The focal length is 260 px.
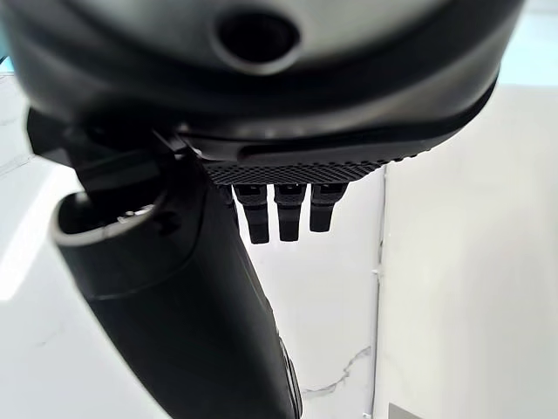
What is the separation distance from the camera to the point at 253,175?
0.090 metres

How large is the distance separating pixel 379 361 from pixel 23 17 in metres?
0.514

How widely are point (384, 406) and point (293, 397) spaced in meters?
0.404

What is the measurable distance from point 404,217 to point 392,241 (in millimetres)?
52

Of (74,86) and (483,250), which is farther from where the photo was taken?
(483,250)

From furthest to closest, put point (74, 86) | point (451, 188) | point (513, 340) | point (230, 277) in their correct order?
1. point (451, 188)
2. point (513, 340)
3. point (230, 277)
4. point (74, 86)

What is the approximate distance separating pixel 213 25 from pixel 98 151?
0.103ft

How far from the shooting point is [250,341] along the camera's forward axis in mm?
71

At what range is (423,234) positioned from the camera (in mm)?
447

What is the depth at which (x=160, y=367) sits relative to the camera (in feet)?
0.199

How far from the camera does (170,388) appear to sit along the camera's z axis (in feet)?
0.208

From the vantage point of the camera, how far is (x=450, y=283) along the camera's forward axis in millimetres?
335

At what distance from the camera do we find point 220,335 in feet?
0.209

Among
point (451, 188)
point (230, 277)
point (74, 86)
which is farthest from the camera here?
point (451, 188)

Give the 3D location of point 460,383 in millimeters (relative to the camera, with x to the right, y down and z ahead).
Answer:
(197, 177, 282)

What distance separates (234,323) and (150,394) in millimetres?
25

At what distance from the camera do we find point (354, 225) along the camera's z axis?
52.3 cm

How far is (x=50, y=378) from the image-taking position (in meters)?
0.392

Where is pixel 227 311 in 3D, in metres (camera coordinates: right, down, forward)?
(-0.012, 0.023, 0.064)

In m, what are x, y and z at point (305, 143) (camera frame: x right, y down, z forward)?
(0.006, -0.018, 0.061)

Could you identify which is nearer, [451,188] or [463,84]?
[463,84]

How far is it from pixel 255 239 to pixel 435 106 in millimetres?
138

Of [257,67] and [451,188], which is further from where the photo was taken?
[451,188]
